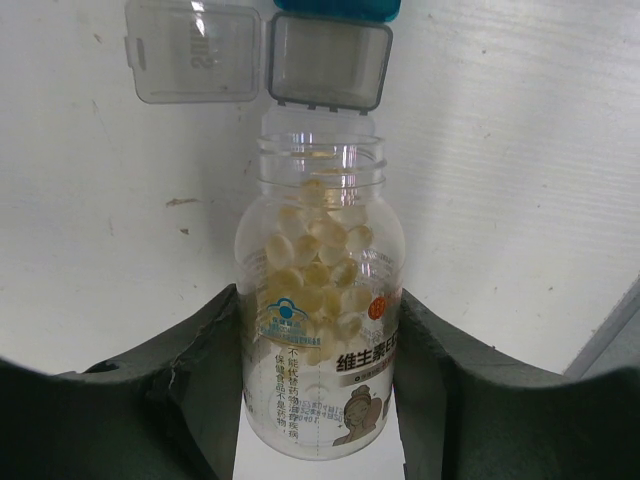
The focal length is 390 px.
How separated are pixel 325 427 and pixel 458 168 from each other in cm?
11.8

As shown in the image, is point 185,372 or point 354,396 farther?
point 354,396

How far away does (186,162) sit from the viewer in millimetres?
171

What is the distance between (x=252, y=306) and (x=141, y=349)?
1.23 inches

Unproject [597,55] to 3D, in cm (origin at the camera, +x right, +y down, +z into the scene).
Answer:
(10.2, -6.9, 14.2)

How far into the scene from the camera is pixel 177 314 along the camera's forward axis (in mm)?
225

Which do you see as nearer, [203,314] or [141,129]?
[203,314]

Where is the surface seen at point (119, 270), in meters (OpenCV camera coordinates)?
(-0.107, 0.014, 0.207)

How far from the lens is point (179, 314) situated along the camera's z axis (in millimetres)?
225

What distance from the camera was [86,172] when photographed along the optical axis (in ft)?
0.572

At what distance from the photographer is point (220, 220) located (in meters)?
0.187

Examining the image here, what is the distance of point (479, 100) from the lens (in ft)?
0.500

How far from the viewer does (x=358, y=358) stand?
0.346 ft

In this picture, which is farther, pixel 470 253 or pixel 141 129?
pixel 470 253

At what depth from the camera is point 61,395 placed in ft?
0.148

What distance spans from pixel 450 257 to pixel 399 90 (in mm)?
87

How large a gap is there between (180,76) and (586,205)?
0.178 meters

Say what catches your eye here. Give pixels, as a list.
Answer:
- clear pill bottle (320, 301)
